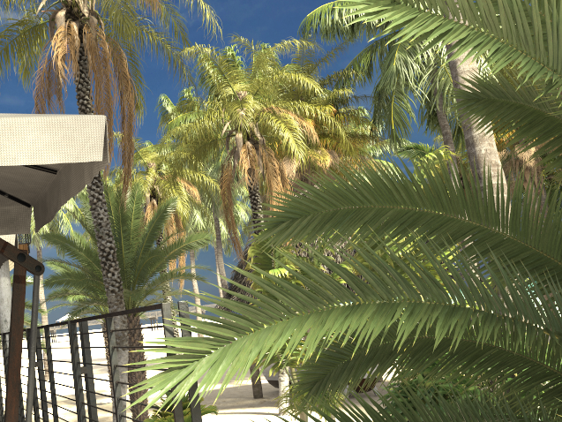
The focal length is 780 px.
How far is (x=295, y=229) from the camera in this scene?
401cm

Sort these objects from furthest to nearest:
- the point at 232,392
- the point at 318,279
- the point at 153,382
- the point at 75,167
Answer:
the point at 232,392 → the point at 75,167 → the point at 318,279 → the point at 153,382

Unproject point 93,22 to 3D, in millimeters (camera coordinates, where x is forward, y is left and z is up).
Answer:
(18048, 4357, 4390)

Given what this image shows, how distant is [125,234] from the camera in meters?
19.0

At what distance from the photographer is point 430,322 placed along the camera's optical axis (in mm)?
2536

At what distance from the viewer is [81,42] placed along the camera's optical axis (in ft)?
59.7

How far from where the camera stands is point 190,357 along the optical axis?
8.34ft

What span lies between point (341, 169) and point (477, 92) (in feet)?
4.38

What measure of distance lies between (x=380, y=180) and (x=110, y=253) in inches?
573

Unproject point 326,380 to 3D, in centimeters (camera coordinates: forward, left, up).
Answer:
(459, -27, -99)

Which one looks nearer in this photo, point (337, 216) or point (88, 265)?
point (337, 216)

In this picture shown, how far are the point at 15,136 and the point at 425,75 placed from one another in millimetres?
24674

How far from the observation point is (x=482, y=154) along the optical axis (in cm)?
1022

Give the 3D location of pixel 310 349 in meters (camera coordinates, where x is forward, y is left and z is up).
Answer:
(2.45, -0.09, -0.43)

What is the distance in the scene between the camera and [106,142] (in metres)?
3.49

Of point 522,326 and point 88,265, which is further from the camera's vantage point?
point 88,265

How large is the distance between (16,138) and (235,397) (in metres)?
22.7

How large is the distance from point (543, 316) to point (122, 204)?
15392 mm

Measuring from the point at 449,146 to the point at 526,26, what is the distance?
25.4 metres

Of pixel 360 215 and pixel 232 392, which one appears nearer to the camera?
pixel 360 215

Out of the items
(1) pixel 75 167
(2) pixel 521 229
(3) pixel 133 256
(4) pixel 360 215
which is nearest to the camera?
(2) pixel 521 229

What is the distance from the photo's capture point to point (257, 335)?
8.42 ft

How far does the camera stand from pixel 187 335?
2612 millimetres
